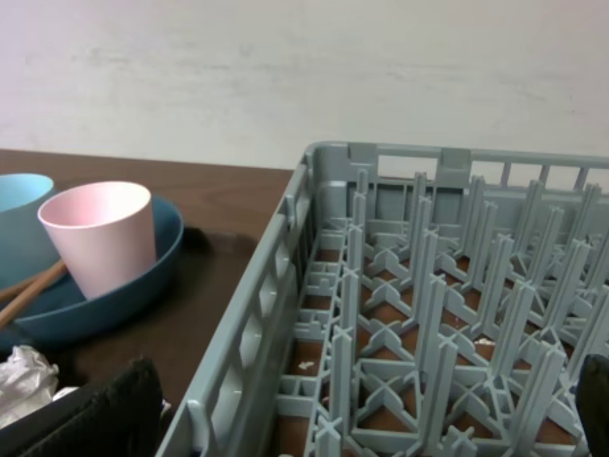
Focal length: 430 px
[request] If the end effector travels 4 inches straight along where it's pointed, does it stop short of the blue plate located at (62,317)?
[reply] yep
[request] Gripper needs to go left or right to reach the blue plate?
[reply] left
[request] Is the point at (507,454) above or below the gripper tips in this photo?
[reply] below
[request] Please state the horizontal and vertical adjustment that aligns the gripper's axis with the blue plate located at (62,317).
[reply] left by 7.8 inches, down by 3.8 inches
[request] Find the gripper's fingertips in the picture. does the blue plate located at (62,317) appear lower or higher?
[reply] higher
